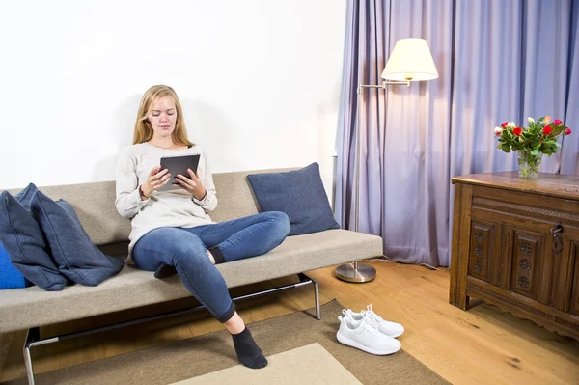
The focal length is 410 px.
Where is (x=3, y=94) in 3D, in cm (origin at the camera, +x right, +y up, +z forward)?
(-137, 47, 198)

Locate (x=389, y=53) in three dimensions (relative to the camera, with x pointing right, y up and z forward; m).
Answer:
(0.66, 0.91, 2.72)

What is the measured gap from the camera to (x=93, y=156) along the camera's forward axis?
7.22 feet

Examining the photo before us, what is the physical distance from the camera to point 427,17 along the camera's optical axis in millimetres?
2611

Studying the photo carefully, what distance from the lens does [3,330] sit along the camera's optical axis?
138 centimetres

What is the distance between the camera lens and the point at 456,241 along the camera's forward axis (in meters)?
2.10

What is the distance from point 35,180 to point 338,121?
1.89 m

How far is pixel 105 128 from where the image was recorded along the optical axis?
2.20m

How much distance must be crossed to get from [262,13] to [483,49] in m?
1.34

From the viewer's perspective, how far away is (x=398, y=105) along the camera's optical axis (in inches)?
108

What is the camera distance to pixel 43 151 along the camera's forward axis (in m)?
2.09

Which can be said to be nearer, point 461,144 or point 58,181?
point 58,181

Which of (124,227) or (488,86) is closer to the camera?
(124,227)

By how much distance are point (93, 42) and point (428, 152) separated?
206 cm

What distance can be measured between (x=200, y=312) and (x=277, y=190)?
79cm

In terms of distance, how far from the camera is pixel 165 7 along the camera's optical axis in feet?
7.40

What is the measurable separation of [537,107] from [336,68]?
1.25 metres

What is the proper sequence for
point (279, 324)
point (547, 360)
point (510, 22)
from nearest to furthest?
point (547, 360) → point (279, 324) → point (510, 22)

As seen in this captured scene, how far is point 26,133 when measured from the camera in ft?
6.73

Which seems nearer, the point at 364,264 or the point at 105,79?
the point at 105,79

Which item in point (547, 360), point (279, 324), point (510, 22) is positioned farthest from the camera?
point (510, 22)

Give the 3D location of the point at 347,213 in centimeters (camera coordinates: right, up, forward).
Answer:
(42, -15, 295)

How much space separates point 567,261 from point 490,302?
450 millimetres
